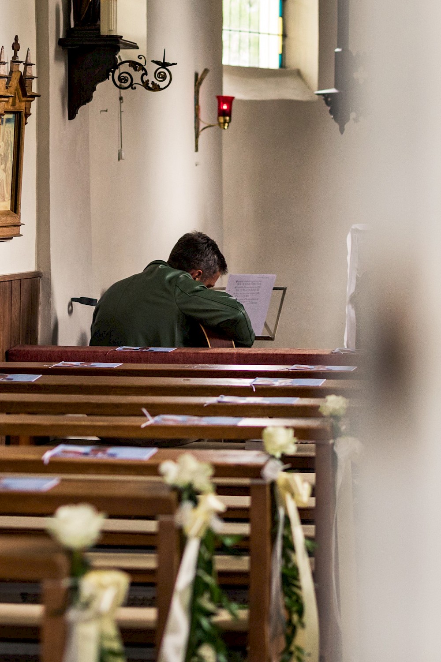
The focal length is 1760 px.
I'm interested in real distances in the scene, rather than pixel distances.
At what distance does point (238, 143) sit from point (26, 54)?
12.0 meters

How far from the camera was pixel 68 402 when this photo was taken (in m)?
4.75

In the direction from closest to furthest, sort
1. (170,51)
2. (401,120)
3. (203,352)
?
(401,120)
(203,352)
(170,51)

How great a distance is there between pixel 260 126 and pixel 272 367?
1357 centimetres

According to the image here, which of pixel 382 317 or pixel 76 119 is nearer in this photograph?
pixel 382 317

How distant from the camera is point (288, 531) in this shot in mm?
3512

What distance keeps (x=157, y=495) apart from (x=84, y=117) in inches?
265

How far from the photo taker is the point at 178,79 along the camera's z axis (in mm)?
14891

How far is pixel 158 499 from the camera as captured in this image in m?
2.77

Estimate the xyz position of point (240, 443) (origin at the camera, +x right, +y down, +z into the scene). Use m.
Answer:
(0.07, 0.41, 6.44)

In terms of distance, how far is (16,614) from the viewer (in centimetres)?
323

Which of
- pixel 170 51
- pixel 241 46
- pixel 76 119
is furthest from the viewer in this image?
pixel 241 46

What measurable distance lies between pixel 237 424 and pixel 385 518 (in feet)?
5.89

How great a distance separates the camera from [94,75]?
8.70m

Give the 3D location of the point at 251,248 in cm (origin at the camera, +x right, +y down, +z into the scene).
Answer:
(36, -94, 2023)

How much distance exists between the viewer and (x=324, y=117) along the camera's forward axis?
20047 mm

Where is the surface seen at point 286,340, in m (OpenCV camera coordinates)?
(0.76, 0.11, 20.25)

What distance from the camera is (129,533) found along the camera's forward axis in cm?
408

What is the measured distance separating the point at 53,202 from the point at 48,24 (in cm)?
85

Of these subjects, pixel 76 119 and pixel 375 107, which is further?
pixel 76 119

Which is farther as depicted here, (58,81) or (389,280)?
(58,81)

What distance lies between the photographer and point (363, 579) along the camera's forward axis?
2367mm

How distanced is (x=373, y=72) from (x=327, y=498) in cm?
200
